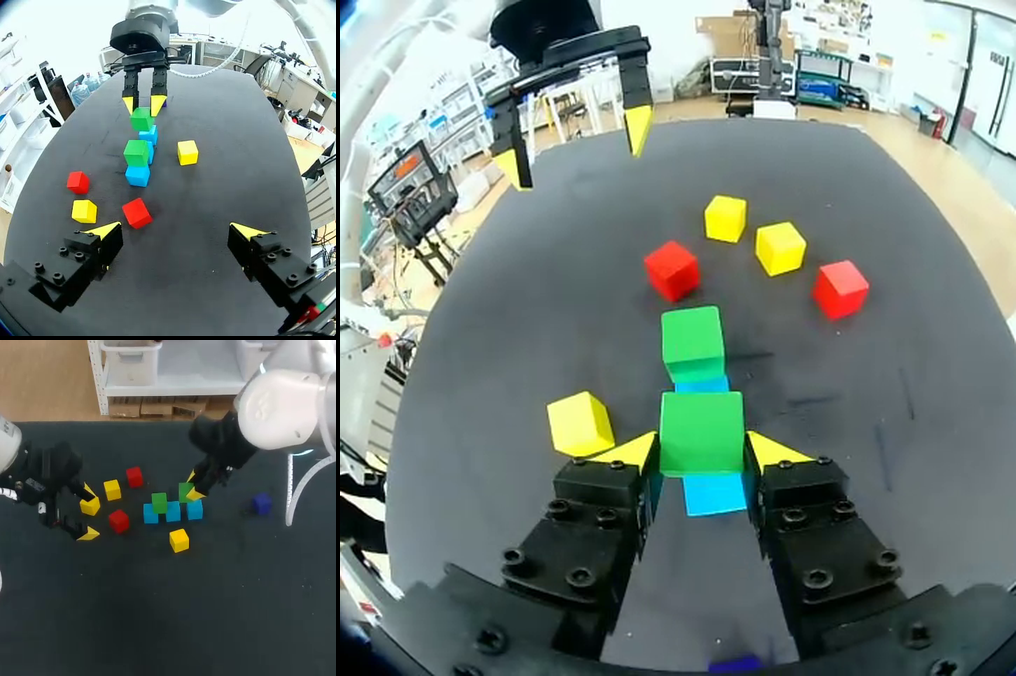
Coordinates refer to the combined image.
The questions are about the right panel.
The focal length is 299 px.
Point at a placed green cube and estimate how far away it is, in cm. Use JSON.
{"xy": [693, 342], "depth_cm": 14.7}
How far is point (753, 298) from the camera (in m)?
0.235
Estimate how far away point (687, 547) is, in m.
0.140
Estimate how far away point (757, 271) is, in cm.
25.0
